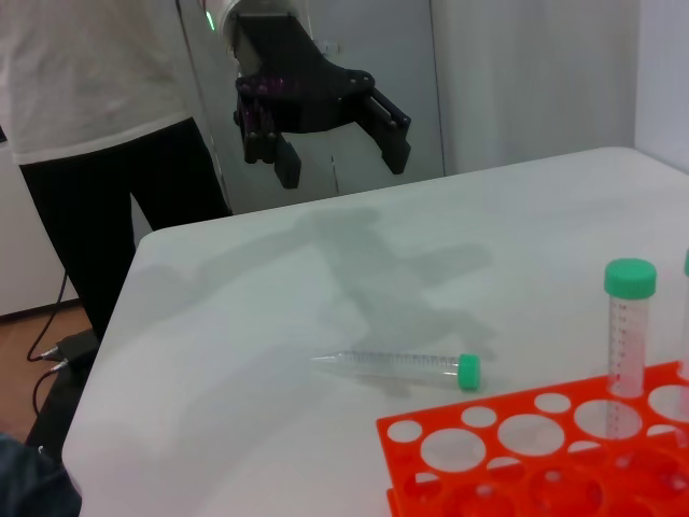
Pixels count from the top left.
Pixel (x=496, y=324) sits 477 mm from the camera.
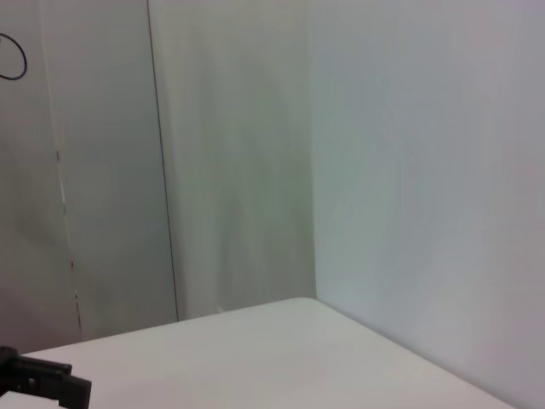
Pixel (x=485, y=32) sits 478 mm from the camera.
